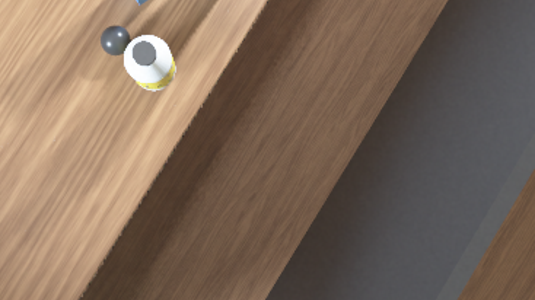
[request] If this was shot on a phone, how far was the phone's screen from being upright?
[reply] 85 degrees.
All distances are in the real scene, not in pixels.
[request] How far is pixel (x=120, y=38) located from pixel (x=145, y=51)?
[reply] 0.117 m.
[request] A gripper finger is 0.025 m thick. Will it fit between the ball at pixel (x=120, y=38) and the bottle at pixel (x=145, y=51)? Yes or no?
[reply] No.
